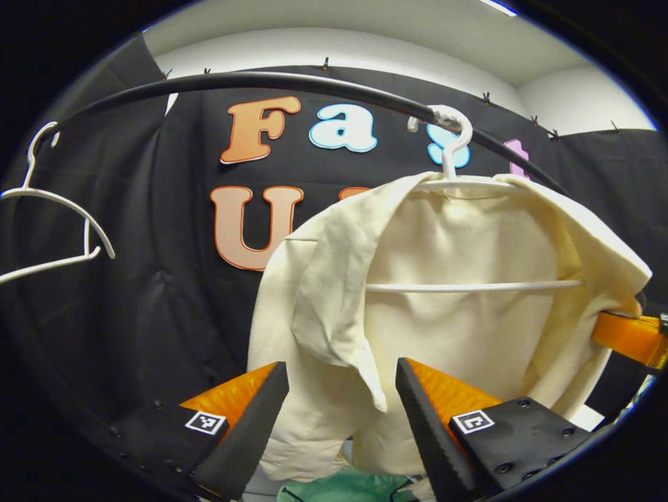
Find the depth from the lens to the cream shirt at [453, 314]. 17.6 centimetres
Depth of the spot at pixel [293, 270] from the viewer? 23.6 centimetres
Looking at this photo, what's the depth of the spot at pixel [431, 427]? 5.8 centimetres
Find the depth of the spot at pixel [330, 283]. 18.6 centimetres
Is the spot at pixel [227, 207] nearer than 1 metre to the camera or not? yes
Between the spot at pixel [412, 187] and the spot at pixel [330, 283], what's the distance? 10.9 centimetres
